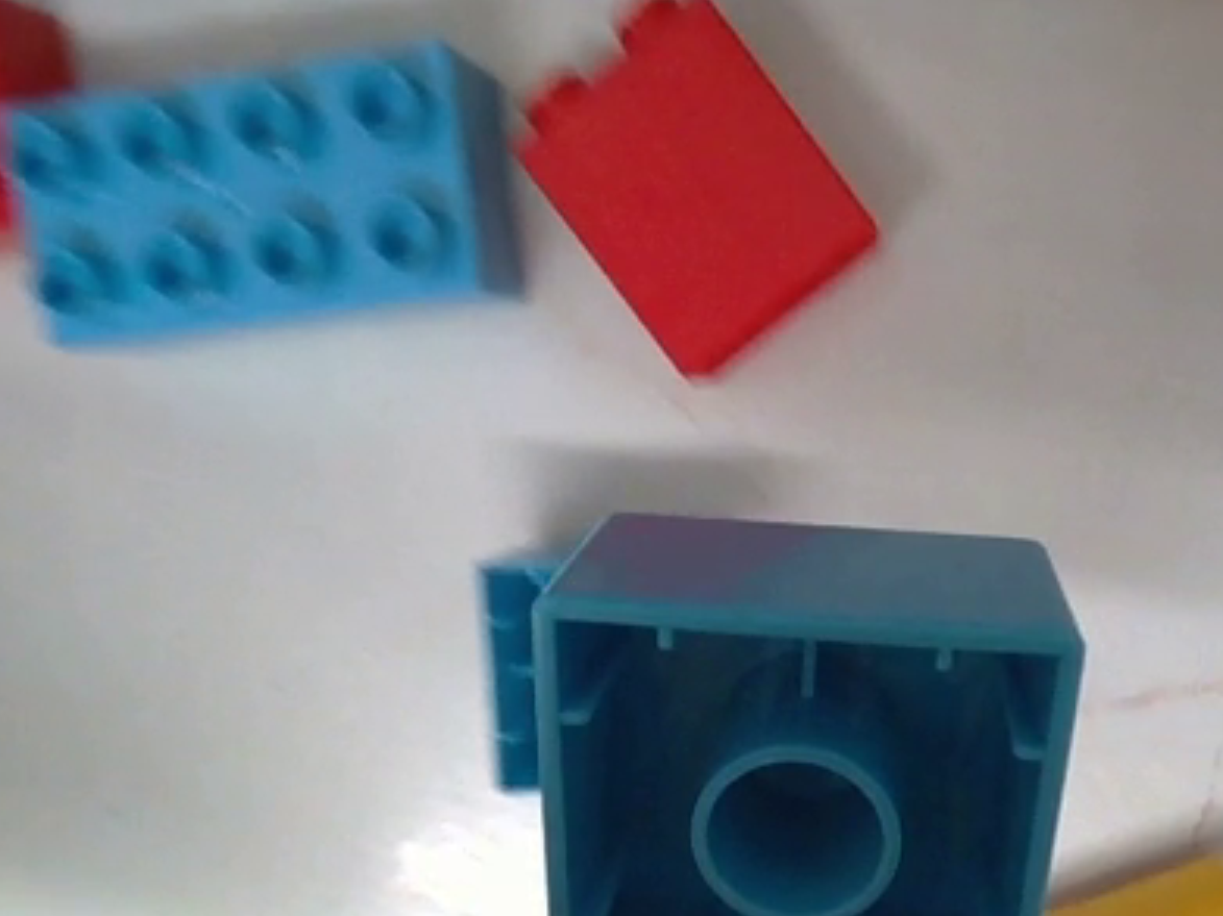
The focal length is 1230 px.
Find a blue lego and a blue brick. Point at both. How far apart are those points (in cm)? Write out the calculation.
Blue lego: at (808, 726), depth ≈ 7.7 cm
Blue brick: at (333, 182), depth ≈ 15.8 cm
Gap across the image ≈ 8.7 cm
Depth gap = 15.8 − 7.7 = 8.1 cm
Distance = √(gap across the image² + depth gap²) = √(8.7² + 8.1²) = 11.9 cm
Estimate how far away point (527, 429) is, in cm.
18.1
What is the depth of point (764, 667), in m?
0.087
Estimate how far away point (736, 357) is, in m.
0.169
